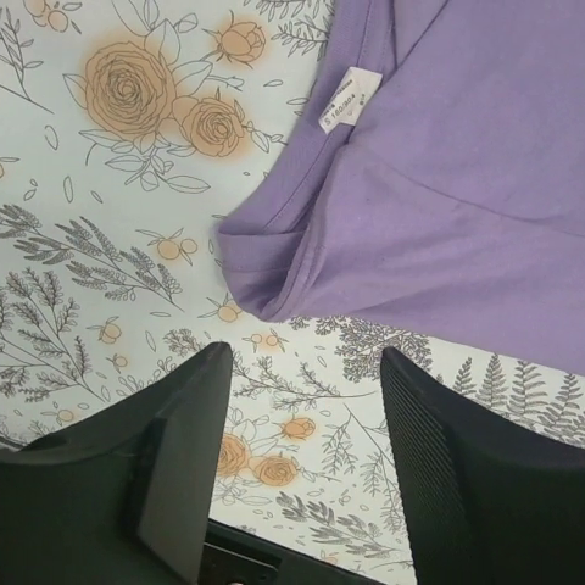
**The purple cloth at pixel (508, 204) should sit in the middle of the final image. Trimming is not allowed, only adding canvas: which side, left or right?**
right

**If you cut the photo in half but wanted to keep the part of the purple cloth at pixel (508, 204), which half would you keep, left or right?**
right

